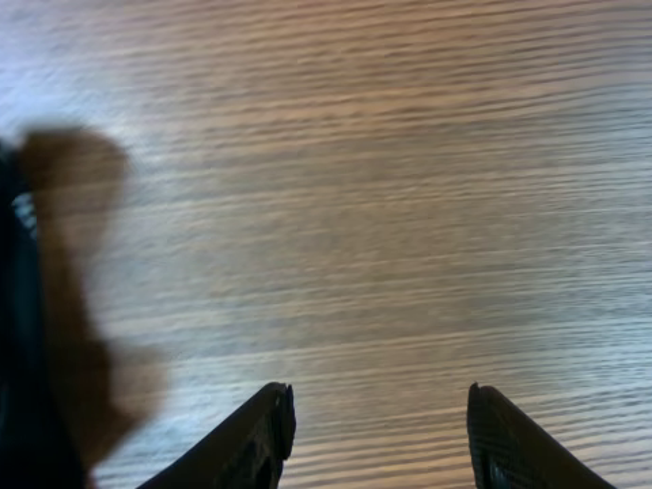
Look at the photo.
What's the straight-line gap from fingertip to the black fabric at (11, 448) in cm?

Around 15.5 centimeters.

